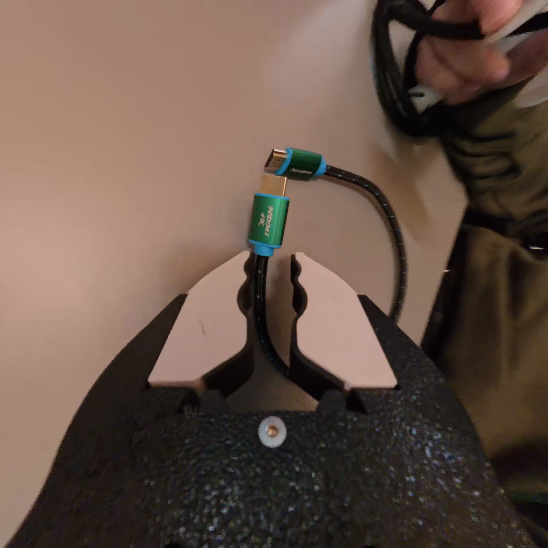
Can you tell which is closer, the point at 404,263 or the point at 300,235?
the point at 300,235

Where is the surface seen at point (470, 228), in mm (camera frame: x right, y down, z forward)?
(275, -64, 321)

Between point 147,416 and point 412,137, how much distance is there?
0.299 metres

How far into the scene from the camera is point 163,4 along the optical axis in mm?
120

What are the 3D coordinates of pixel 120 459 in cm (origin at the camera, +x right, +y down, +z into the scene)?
(-3.0, 3.6, 4.5)

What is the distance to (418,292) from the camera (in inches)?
9.62

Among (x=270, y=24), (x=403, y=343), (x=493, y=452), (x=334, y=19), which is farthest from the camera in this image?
(x=493, y=452)

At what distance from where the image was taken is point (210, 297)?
9.2 centimetres

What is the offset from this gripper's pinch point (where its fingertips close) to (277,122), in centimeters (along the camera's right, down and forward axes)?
(0.3, -9.1, 1.2)

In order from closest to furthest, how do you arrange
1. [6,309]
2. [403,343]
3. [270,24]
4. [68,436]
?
[68,436]
[403,343]
[6,309]
[270,24]

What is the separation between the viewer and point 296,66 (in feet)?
0.527

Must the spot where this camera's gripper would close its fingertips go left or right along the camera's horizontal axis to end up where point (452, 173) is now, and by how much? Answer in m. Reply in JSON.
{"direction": "right", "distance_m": 0.213}

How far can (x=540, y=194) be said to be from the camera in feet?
0.934

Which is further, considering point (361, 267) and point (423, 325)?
point (423, 325)

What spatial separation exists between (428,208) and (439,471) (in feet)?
0.889

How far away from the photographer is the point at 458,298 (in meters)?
0.287

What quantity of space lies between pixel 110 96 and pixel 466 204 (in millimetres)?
374

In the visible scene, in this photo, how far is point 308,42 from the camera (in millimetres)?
166

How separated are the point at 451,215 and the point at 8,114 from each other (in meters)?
0.368

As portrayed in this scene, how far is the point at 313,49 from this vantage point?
0.168m

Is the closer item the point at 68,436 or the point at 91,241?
the point at 68,436

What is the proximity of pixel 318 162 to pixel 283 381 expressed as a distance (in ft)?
0.494

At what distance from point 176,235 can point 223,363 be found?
8.4 cm

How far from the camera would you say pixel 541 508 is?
0.721 ft

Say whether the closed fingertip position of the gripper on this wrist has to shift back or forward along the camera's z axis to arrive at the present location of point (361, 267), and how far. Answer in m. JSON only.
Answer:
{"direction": "forward", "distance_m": 0.056}

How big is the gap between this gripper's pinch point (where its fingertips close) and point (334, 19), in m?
0.193

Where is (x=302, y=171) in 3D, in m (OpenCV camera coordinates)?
(0.019, -0.068, 0.153)
